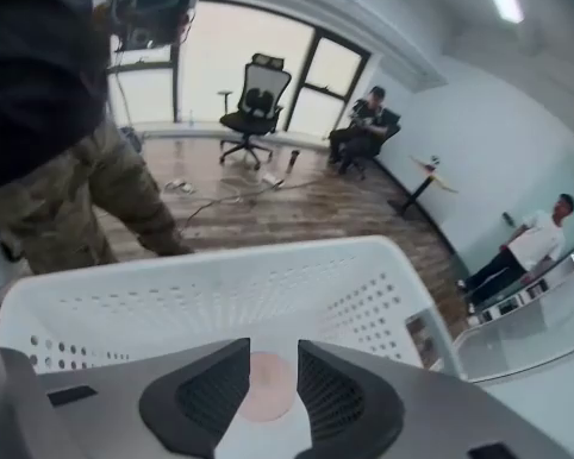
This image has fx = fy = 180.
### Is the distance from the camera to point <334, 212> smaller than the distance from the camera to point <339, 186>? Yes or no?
Yes.

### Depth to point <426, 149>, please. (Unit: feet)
8.4 feet or so.

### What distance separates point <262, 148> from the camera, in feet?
7.2 feet, roughly.

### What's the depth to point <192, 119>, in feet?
The camera is 7.6 feet from point <192, 119>.

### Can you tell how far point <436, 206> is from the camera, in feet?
Point <436, 206> sits about 8.3 feet away.

